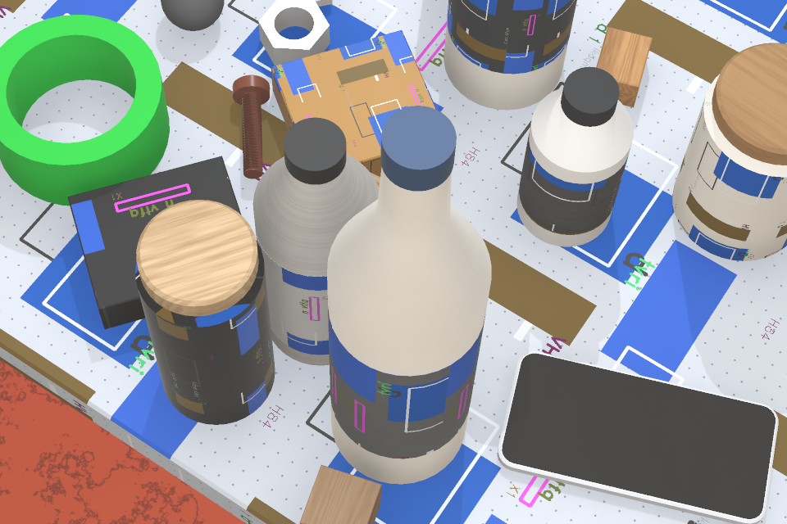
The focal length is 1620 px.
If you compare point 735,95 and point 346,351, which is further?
point 735,95

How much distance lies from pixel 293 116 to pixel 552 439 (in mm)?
248

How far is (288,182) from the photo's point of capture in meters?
0.790

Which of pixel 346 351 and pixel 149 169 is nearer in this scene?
pixel 346 351

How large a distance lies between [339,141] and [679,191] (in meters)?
0.266

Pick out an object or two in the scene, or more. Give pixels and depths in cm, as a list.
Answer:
- nut (289, 18): 102.5 cm
- bolt (252, 102): 98.7 cm

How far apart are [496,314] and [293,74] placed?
0.193m

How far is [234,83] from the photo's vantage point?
99.1 centimetres

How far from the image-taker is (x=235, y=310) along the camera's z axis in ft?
2.590

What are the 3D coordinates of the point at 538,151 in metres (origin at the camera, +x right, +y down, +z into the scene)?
(0.080, -0.061, 0.896)

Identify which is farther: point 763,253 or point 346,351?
point 763,253

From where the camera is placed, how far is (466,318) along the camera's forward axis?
732mm

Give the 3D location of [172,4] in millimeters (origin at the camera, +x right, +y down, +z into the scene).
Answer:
(-137, -160, 1001)

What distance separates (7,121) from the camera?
0.939 m

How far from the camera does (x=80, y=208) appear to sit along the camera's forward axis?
0.937m

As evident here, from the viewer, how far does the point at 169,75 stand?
101.4 centimetres

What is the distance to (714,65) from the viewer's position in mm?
1027

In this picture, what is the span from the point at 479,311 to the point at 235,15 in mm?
375
